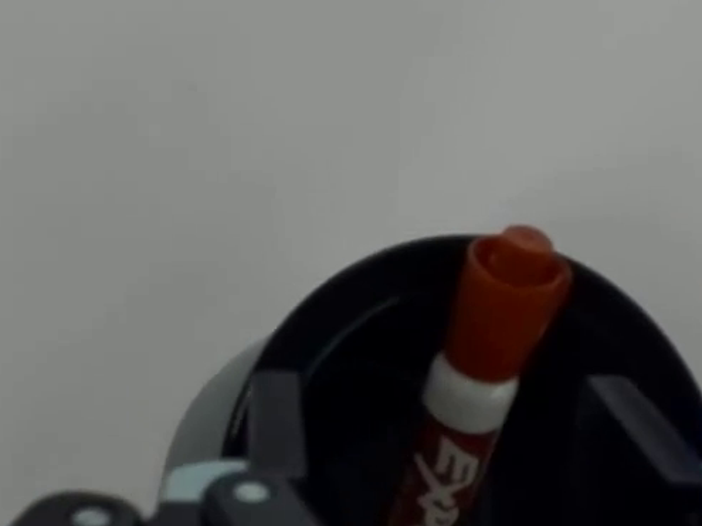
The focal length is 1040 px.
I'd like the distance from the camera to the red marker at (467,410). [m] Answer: I'd say 0.218 m.
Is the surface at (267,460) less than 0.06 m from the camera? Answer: No.
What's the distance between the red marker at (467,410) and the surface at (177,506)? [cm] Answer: I'd say 10.2 cm.
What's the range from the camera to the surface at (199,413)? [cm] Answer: Estimated at 27.0 cm.
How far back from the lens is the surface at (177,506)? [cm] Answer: The depth is 12.7 cm.
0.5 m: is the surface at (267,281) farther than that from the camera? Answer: No.
